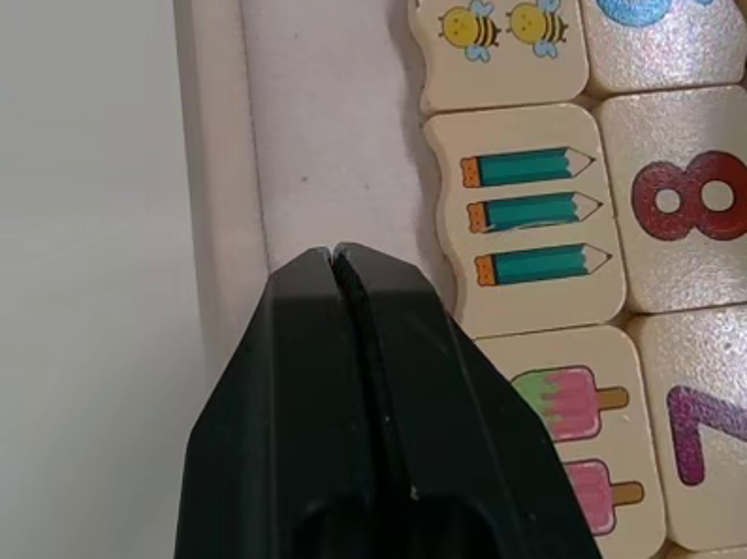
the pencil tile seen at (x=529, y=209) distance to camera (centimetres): 11.7
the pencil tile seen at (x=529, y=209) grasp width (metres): 0.028
